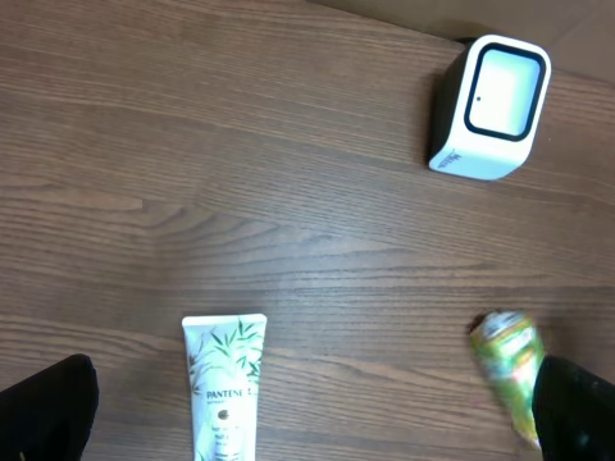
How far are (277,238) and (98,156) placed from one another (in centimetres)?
18.8

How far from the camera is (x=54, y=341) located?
1.200ft

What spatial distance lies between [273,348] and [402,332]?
0.134 m

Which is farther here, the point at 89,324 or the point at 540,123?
the point at 540,123

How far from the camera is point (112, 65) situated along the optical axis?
41.1 cm

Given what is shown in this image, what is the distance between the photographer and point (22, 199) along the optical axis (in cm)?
37.8

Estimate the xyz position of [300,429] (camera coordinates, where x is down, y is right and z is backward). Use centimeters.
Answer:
(18.9, -0.7, -39.4)

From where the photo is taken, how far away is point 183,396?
0.379m

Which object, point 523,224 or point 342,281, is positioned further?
point 523,224

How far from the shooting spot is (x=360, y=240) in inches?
17.02

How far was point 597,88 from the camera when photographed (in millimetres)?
519

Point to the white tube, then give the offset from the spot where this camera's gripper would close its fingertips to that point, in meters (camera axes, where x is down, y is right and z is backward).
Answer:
[224, 400], offset (0.115, -0.072, -0.269)

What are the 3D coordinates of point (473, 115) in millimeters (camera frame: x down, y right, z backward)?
(-110, 159, -398)

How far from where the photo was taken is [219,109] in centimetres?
42.5

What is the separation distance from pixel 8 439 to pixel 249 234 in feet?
1.129

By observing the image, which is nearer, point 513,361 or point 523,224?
point 513,361

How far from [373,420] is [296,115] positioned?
0.319 metres

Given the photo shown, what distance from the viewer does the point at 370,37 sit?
0.469 metres
